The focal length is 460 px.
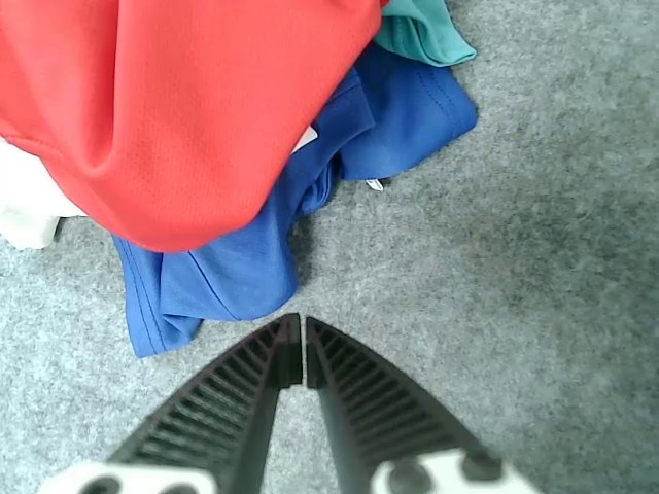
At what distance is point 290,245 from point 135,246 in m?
0.09

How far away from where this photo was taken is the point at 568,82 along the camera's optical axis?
231 millimetres

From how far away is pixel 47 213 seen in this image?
265 mm

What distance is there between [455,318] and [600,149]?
10.8cm

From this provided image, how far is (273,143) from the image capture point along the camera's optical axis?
0.14 meters

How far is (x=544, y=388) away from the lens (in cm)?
22.4

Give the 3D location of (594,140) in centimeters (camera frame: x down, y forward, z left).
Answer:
(-5.2, 22.7, -13.0)

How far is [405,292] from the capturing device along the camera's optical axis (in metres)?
0.24

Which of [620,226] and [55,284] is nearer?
[620,226]

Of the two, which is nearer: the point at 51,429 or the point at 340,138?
the point at 340,138

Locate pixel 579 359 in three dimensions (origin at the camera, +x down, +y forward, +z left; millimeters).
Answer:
(53, 222, -119)

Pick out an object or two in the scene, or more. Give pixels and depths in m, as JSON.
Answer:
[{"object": "blue shirt", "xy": [256, 248], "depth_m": 0.225}]

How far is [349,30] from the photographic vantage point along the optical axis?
13.3 cm

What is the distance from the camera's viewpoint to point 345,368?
0.352 feet

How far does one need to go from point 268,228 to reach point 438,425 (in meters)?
0.15

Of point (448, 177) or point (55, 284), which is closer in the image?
point (448, 177)

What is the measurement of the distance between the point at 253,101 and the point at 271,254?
3.92 inches

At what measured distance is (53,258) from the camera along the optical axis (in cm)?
28.4
